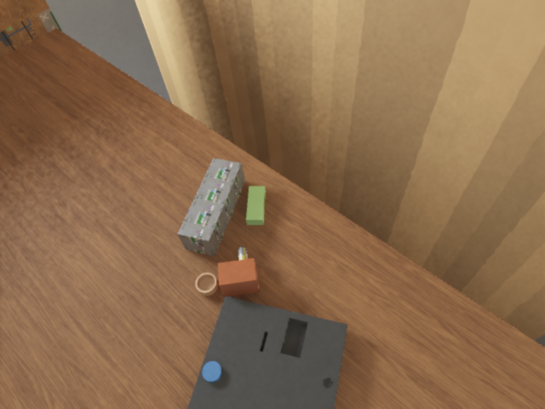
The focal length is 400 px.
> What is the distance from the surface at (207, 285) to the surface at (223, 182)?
0.194 metres
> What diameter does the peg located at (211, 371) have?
0.029 metres
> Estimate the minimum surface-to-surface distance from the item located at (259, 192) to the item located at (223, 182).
0.018 metres
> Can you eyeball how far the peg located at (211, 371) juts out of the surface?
0.008 metres
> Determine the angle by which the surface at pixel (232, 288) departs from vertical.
0 deg
